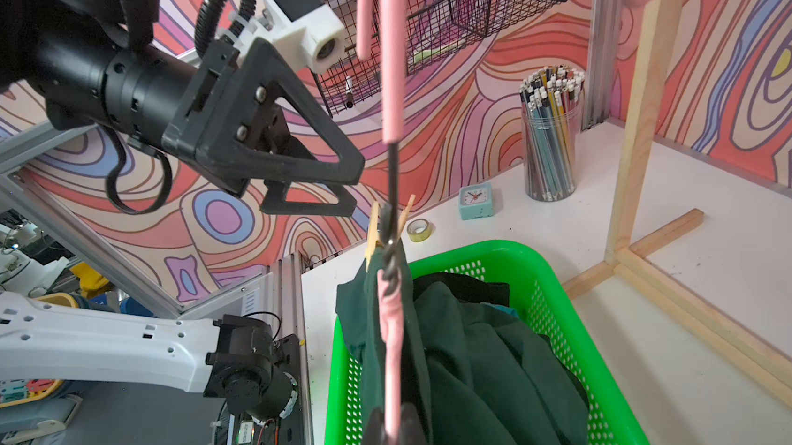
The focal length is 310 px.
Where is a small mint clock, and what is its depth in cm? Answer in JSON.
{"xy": [475, 195], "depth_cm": 59.1}
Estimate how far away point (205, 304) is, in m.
0.68
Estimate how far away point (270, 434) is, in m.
0.42
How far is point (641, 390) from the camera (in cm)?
33.5
